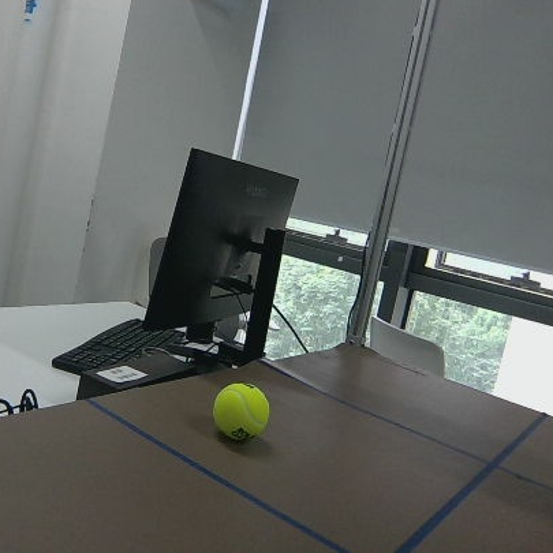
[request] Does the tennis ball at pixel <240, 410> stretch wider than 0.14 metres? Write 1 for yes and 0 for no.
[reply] 0
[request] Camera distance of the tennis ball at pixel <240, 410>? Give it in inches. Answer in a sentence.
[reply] The tennis ball at pixel <240, 410> lies at roughly 29.6 inches from the camera.
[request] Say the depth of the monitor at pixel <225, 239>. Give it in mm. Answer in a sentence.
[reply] Seen from the camera, the monitor at pixel <225, 239> lies at a depth of 1214 millimetres.
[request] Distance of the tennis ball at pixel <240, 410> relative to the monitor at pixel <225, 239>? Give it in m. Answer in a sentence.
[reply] The monitor at pixel <225, 239> and the tennis ball at pixel <240, 410> sit about 0.501 metres from each other.
